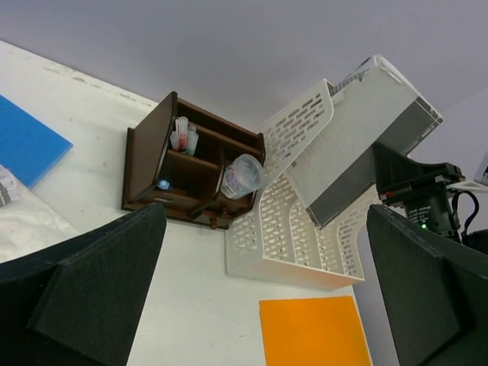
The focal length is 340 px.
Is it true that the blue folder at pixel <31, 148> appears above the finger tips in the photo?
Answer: Yes
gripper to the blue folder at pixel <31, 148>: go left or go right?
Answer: Left
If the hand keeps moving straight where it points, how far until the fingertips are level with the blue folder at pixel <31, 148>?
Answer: Approx. 21.1 centimeters
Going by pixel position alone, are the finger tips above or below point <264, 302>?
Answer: Above
